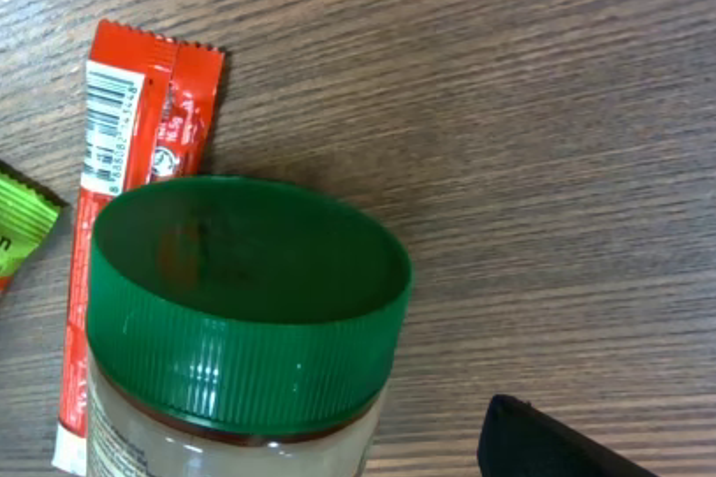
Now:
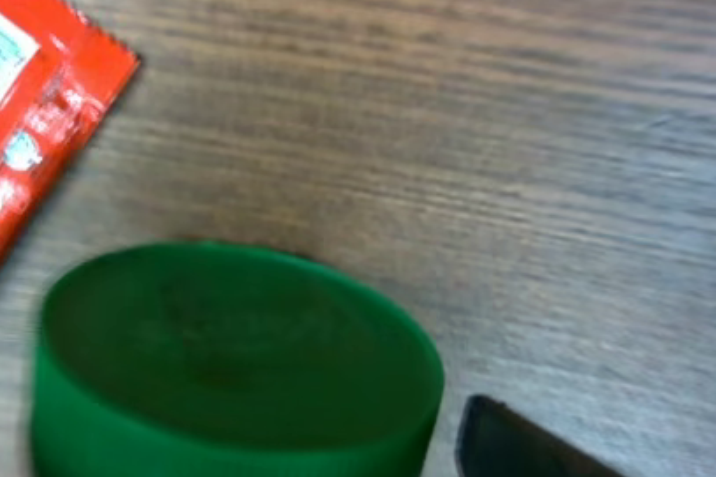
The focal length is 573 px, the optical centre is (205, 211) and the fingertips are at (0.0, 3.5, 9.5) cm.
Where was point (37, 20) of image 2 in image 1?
[136, 57]
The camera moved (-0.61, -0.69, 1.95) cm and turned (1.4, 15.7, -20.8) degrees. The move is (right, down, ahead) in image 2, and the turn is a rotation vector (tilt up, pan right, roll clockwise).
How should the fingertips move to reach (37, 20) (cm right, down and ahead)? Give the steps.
Match in image 1: (136, 57)
Lens distortion: small
Without the rotation = (136, 57) rotated by (-1.4, -15.7, 20.8) degrees = (34, 19)
Shift in x = 34 − 37 = -3 px, too small to triangulate
Estimated depth ≈ 11.6 cm
Right of the camera = (x − centre x) × depth / focal length = (37 − 205) × 11.6 / 573 = -3.4 cm
Down from the camera = (y − centre y) × depth / focal length = (20 − 211) × 11.6 / 573 = -3.9 cm
Offset = (right, down, depth) − fingertips = (-3.4, -3.9, 11.6) − (0.0, 3.5, 9.5) = (-3.4, -7.4, 2.1) cm
Between the fingers? no
